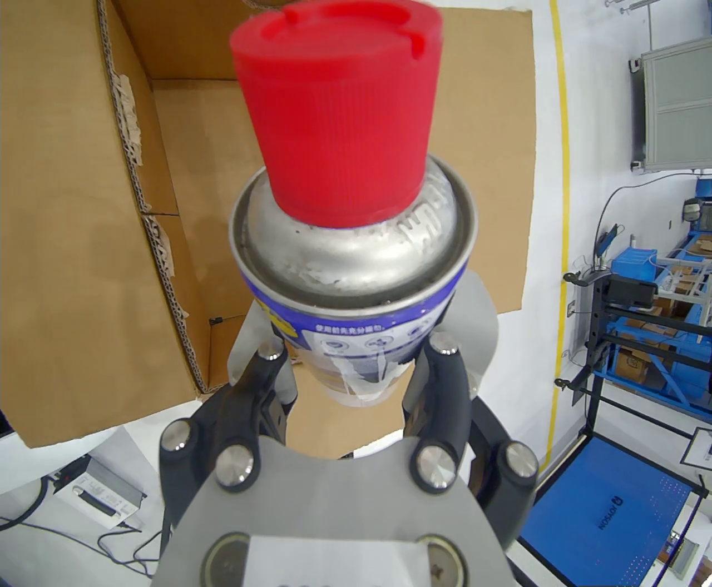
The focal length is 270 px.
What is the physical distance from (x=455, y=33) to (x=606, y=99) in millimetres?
2733

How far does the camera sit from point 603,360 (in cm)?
217.2

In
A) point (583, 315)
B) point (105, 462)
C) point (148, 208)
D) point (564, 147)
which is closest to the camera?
point (148, 208)

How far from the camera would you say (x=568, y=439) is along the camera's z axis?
2738 mm

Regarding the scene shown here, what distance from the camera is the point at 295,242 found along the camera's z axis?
6.1 centimetres

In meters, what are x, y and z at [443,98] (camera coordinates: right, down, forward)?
(0.095, -0.172, 0.233)

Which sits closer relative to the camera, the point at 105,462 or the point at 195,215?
the point at 195,215

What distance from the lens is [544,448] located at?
247.2cm

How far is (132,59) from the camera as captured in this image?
19.6 cm

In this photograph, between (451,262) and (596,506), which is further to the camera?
(596,506)

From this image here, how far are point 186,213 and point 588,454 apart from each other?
4145 millimetres

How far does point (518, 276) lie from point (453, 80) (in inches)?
8.37

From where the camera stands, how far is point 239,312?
0.365 metres

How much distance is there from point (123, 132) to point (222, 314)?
0.779 ft

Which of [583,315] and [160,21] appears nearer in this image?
[160,21]

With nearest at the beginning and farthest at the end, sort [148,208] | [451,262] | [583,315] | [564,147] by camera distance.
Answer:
[451,262], [148,208], [564,147], [583,315]

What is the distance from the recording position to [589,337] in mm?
2129

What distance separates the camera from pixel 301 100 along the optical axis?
0.040 m

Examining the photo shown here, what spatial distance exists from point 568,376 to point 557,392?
203 mm

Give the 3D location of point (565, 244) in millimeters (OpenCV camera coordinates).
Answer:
(1662, -308, 1838)

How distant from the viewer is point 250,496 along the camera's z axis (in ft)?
0.166

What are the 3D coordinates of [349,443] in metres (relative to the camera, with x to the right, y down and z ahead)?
(0.010, 0.172, 0.288)

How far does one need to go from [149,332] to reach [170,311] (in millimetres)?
20
